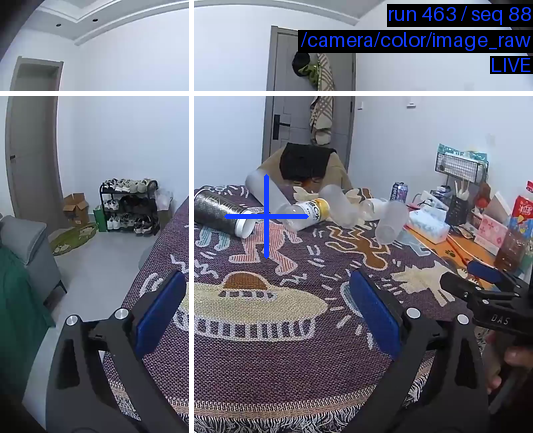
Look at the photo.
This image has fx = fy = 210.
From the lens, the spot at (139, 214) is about 1.73 m away.
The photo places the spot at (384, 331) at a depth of 0.07 m.
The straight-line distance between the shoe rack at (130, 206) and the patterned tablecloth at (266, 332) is 1.99 m.
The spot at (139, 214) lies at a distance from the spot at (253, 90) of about 1.59 m.
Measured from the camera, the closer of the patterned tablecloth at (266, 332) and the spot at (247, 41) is the patterned tablecloth at (266, 332).
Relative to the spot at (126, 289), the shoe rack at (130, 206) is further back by 0.57 m.
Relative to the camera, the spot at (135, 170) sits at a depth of 1.74 m.
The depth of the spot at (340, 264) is 0.37 m.
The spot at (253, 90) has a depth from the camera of 1.63 m.
